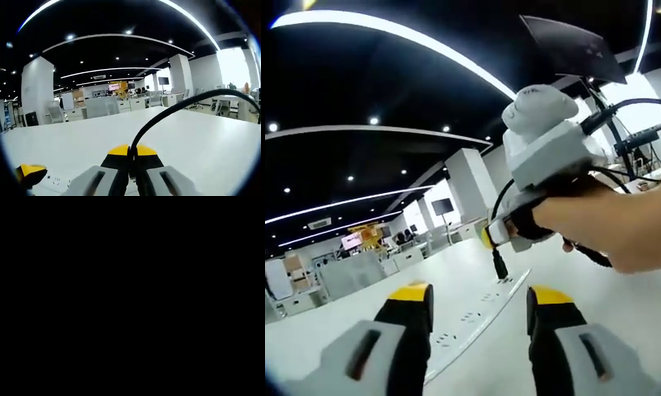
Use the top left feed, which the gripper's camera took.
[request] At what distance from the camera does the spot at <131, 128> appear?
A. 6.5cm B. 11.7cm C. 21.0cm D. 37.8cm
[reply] D
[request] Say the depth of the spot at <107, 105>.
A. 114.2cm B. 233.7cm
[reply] A
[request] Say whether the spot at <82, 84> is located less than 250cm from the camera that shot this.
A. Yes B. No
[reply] B
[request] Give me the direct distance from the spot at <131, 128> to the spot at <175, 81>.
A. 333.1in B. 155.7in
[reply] B
